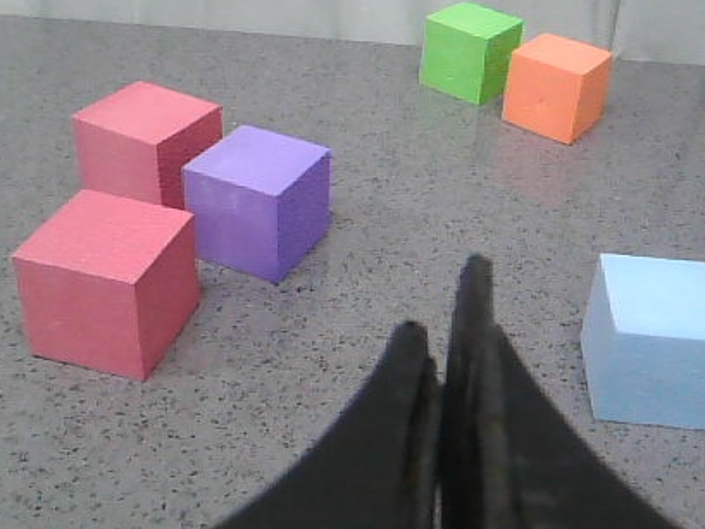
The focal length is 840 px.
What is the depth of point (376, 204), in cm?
55.9
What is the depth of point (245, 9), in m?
0.77
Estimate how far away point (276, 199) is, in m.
0.45
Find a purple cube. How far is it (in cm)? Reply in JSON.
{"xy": [259, 186], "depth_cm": 45.2}
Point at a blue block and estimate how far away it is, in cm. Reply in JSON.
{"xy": [661, 342], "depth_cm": 38.9}
